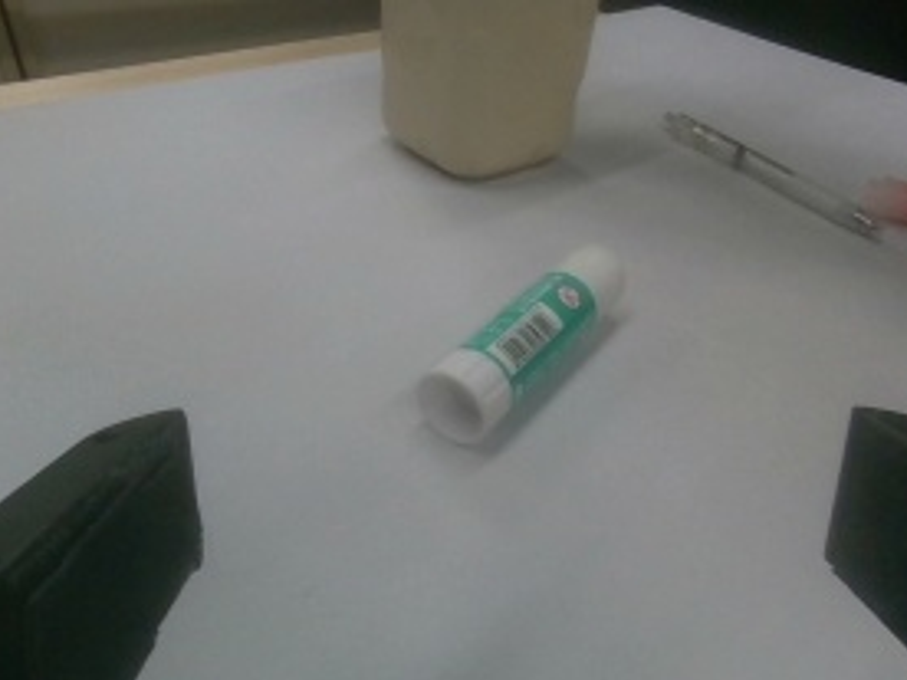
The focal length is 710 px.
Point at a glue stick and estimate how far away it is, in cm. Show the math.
Position in the image: (504, 362)
Opposite edges: (499, 316), (550, 372)
Size in pixels = √((550 − 499)² + (372 − 316)²) = 76 px
Physical size ≈ 2.4 cm
Distance = focal length × physical size ÷ size in pixels = 710 × 2.4 ÷ 76 = 22.4 cm
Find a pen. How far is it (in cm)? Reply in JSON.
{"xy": [698, 136], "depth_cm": 40.0}
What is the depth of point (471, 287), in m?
0.28
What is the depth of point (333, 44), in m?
0.56
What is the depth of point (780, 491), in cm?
21.1
